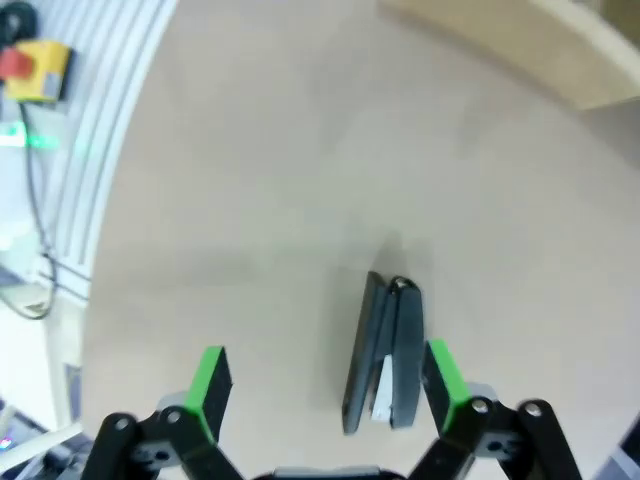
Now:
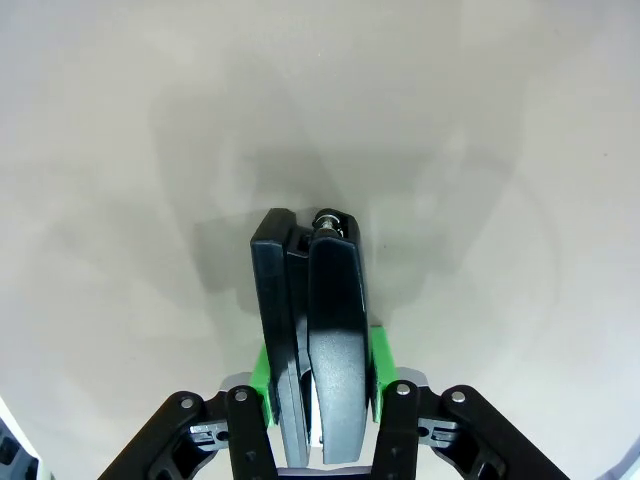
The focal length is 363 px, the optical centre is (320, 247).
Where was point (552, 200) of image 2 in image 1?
[525, 315]
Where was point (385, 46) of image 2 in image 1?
[470, 217]
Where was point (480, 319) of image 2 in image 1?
[469, 371]
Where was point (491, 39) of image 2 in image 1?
[520, 226]
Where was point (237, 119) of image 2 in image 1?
[391, 227]
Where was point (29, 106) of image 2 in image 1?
[266, 157]
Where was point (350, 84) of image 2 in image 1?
[448, 230]
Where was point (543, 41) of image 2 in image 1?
[547, 231]
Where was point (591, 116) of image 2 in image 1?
[560, 276]
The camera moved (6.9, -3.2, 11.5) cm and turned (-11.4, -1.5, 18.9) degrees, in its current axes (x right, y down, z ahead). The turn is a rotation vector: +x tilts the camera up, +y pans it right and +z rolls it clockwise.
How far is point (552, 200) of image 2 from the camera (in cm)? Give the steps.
Same point in image 1: (525, 315)
Lens distortion: too large to triangulate
Depth by eye: about 13.4 cm
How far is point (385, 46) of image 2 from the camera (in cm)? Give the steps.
Same point in image 1: (470, 217)
Lens distortion: too large to triangulate
Depth by eye: about 11.2 cm
